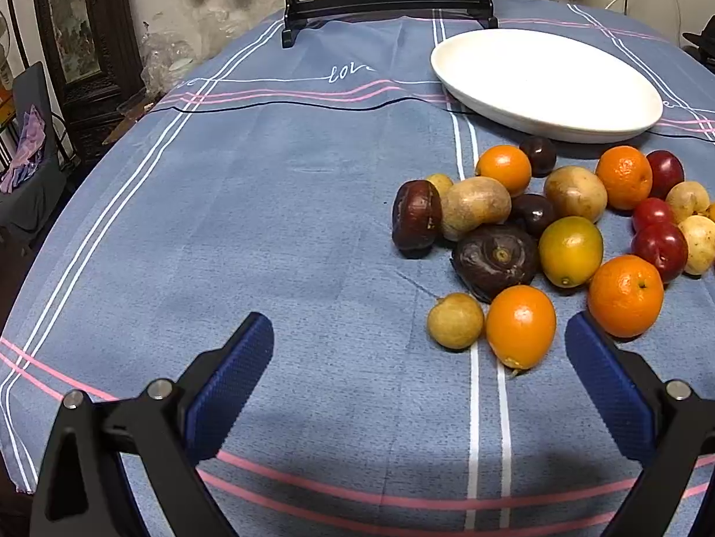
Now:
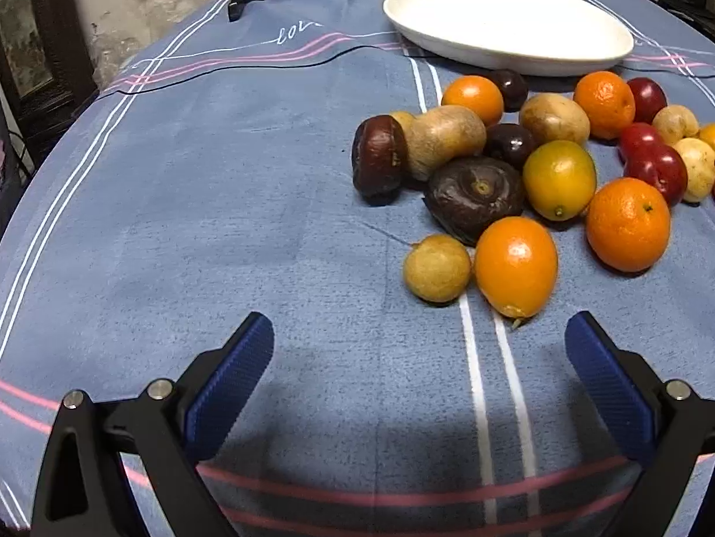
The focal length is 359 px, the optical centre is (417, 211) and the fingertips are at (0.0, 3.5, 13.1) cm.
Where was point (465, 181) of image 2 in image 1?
[487, 248]
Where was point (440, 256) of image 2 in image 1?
[459, 313]
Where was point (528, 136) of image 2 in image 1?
[549, 207]
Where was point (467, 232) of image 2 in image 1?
[484, 291]
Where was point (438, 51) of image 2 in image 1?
[478, 110]
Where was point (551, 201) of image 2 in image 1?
[559, 271]
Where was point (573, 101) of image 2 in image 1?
[595, 174]
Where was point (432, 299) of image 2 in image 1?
[449, 346]
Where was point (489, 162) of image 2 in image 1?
[511, 231]
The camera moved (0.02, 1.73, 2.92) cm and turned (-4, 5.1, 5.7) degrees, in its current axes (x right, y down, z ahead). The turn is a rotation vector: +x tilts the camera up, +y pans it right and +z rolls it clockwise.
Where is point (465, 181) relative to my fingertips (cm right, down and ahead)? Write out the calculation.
Same point in image 1: (487, 248)
Lens distortion: small
Corrected for the turn = (487, 248) rotated by (4, -5.1, -5.7) degrees = (456, 217)
Disparity in y = 217 - 181 = 36 px
Pixels from centre = 217 - 211 = 6 px
Depth = (focal length * move down - pixels from centre * move ahead) / disparity = (359 * 1.73 - 6 * 2.92) / 36 = (621.07 - 17.52) / 36 = 603.55 / 36 = 16.8 cm
Right of the camera = (x - centre x) * depth / focal length = (465 - 417) * 16.8 / 359 = 2.2 cm
Down from the camera = (y - centre y) * depth / focal length = (181 - 211) * 16.8 / 359 = -1.4 cm
From the fingertips = (right, down, depth) - fingertips = (2.2, -1.4, 16.8) - (0.0, 3.5, 13.1) = (2.2, -4.9, 3.7) cm
Between the fingers? no
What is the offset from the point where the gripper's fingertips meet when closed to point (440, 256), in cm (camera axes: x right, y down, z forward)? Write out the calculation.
Same point in image 1: (459, 313)
Lens distortion: too large to triangulate
Depth by eye ~ 13.6 cm
Right of the camera = (x - centre x) * depth / focal length = (440 - 417) * 13.6 / 359 = 0.9 cm
Down from the camera = (y - centre y) * depth / focal length = (256 - 211) * 13.6 / 359 = 1.7 cm
From the fingertips = (right, down, depth) - fingertips = (0.9, 1.7, 13.6) - (0.0, 3.5, 13.1) = (0.9, -1.8, 0.5) cm
Between the fingers? maybe
